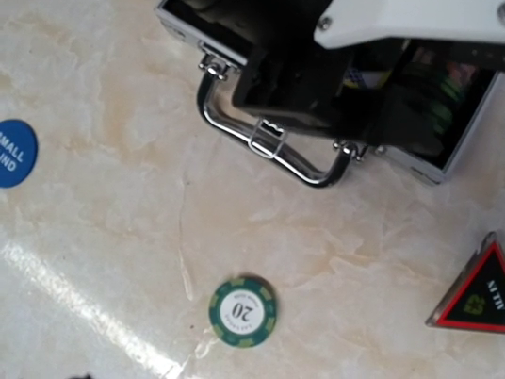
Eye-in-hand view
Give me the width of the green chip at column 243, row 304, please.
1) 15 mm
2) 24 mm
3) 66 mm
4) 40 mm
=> 4) 40 mm
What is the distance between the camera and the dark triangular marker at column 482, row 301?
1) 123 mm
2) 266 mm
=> 2) 266 mm
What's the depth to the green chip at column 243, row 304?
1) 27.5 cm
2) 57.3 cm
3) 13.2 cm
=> 1) 27.5 cm
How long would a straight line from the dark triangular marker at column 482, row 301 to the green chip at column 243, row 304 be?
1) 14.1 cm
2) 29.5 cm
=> 1) 14.1 cm
